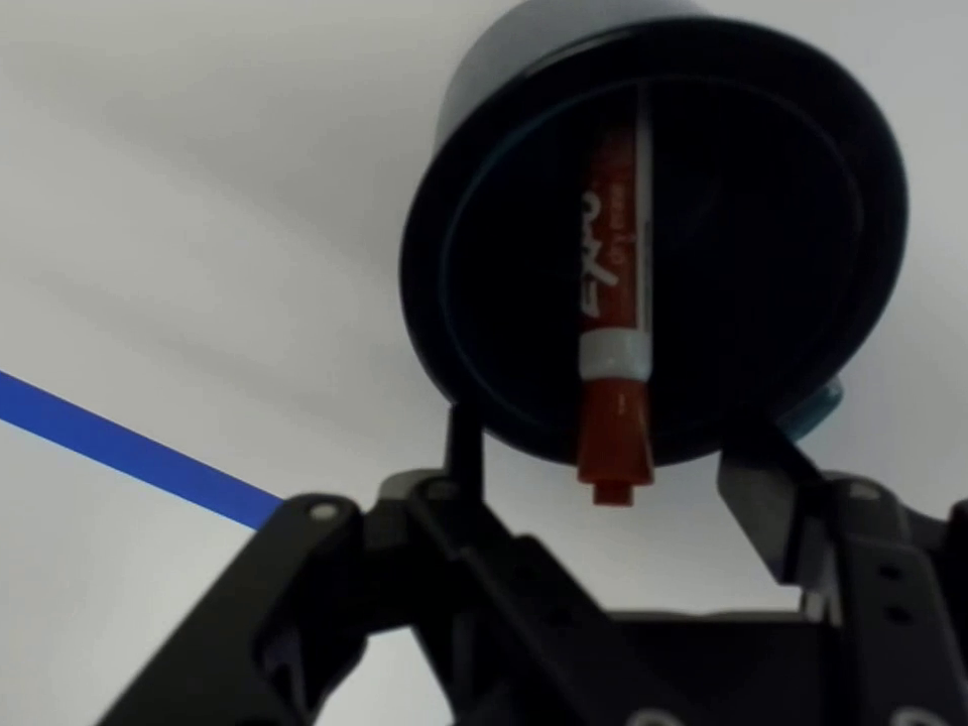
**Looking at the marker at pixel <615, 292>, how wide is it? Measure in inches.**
~0.6 inches

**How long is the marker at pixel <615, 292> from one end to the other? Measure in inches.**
~3.2 inches

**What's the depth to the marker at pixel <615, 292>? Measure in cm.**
~15.7 centimeters

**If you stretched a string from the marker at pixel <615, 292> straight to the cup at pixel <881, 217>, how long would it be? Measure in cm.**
~5.3 centimeters

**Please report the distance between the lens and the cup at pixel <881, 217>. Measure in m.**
~0.144 meters

